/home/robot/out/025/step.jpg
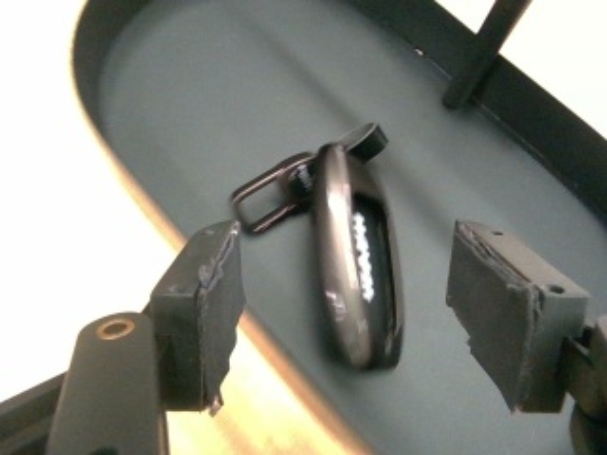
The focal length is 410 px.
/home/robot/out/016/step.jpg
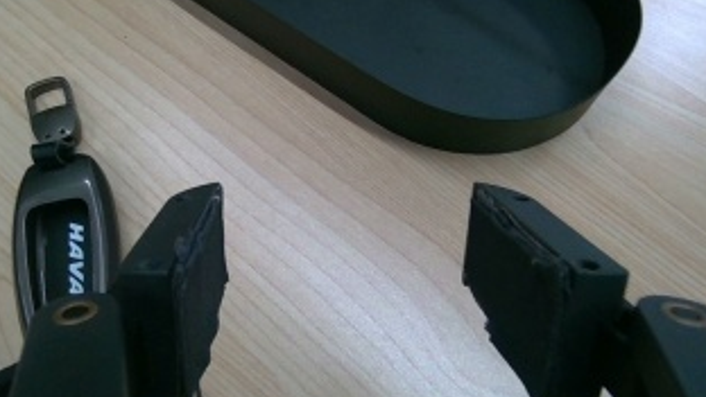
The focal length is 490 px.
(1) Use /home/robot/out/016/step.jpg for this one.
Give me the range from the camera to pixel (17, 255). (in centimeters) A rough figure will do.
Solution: Roughly 18 cm
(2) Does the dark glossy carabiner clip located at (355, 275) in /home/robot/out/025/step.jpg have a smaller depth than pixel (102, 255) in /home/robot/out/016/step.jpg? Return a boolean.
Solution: True
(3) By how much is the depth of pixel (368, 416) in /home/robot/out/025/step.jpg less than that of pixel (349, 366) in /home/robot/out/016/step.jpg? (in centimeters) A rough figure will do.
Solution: 3 cm
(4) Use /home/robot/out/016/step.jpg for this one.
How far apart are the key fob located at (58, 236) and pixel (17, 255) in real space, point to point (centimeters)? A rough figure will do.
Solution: Roughly 2 cm
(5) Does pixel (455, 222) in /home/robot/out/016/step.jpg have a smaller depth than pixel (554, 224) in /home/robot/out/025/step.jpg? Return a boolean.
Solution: False
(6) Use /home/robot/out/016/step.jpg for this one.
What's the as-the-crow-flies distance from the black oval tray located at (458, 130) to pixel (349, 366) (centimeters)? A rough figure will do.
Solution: Roughly 11 cm
